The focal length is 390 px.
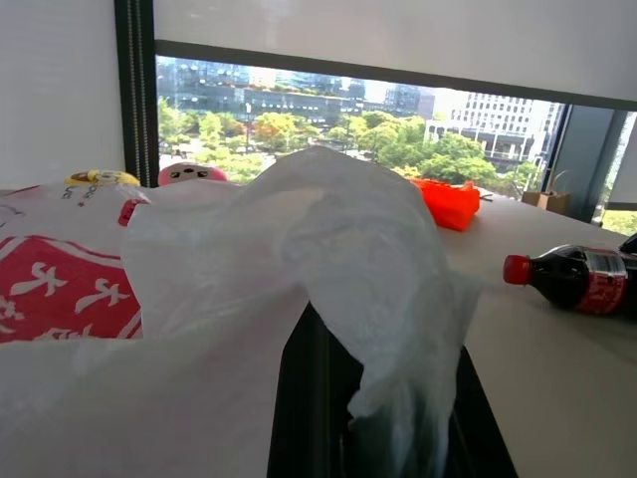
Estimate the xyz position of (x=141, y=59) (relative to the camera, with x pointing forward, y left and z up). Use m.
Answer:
(0.681, 0.310, 0.319)

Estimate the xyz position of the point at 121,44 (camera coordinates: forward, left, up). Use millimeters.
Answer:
(666, 338, 338)

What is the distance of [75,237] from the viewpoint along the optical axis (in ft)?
0.54

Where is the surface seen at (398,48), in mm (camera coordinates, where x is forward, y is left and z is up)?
(902, -184, 446)

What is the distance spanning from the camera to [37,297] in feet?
0.46

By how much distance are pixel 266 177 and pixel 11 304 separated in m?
0.10

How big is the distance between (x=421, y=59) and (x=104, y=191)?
91.0 cm

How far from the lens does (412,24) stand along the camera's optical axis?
89.1cm

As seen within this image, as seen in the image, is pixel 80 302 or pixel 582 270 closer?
pixel 80 302

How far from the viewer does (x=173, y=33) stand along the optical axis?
0.77m

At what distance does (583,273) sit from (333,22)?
0.73 meters

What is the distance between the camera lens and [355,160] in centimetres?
10.1

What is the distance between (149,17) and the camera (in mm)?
668

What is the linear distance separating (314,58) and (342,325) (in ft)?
2.96

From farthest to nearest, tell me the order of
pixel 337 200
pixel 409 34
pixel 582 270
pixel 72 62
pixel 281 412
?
pixel 409 34 > pixel 72 62 > pixel 582 270 > pixel 337 200 > pixel 281 412

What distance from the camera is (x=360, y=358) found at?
0.07 meters

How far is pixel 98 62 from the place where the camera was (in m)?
0.64

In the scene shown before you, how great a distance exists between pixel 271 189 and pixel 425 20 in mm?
957

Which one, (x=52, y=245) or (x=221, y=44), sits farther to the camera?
(x=221, y=44)

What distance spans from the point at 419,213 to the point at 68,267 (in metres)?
0.14

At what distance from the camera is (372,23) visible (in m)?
0.87

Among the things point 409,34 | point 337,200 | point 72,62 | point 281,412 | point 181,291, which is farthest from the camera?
point 409,34

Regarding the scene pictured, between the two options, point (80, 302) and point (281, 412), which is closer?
point (281, 412)
